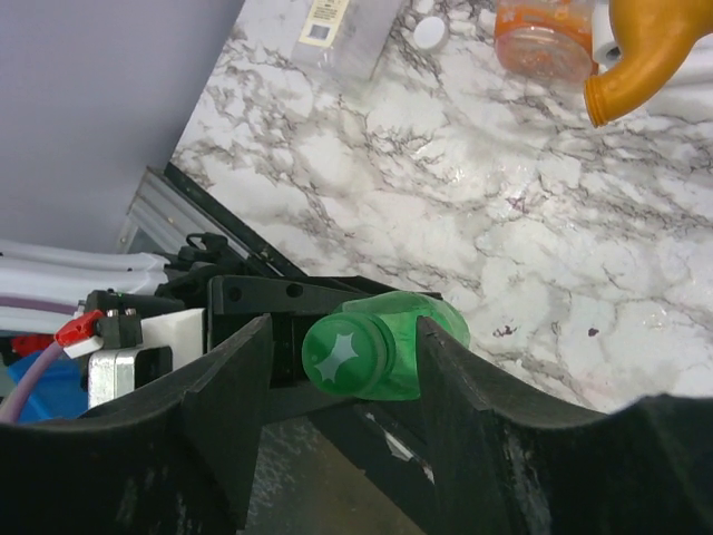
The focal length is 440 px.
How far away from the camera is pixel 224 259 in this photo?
2.052 ft

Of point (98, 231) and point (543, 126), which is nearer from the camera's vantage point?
point (543, 126)

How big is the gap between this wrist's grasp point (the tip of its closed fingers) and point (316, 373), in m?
0.02

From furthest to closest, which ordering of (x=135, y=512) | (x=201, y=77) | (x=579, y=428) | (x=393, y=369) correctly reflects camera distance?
(x=201, y=77)
(x=393, y=369)
(x=135, y=512)
(x=579, y=428)

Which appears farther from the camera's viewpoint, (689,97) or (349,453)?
(349,453)

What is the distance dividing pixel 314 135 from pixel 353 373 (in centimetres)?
49.0

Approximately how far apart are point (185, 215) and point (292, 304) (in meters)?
0.53

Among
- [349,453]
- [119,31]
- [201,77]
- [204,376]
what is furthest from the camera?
[201,77]

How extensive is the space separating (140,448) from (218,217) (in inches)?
25.29

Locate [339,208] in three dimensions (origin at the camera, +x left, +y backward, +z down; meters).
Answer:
(0.027, -0.564, -0.079)

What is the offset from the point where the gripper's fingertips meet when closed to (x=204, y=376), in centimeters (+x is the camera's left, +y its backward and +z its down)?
(2.7, 5.6, 0.3)

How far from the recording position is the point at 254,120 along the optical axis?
0.64 meters

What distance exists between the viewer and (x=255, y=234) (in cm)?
63.0

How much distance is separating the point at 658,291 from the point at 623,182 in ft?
0.35

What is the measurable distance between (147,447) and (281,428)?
0.56 meters

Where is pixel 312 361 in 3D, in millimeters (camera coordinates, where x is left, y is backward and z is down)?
(17, -156, 32)

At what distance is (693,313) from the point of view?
0.38 m

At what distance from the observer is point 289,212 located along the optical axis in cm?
60.2

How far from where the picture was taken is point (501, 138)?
0.47 m

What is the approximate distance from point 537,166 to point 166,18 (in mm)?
565

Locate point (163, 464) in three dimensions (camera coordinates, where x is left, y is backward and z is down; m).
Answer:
(0.031, -0.067, 0.030)

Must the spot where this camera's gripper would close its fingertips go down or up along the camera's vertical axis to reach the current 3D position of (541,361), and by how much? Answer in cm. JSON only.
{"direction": "down", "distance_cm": 7.3}

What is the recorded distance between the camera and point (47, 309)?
324 mm

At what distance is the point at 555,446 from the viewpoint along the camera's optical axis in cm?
4.5

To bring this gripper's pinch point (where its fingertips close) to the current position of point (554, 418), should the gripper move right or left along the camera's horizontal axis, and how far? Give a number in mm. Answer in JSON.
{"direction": "right", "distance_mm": 34}

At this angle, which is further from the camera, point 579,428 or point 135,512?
point 135,512

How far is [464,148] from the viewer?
1.608 ft
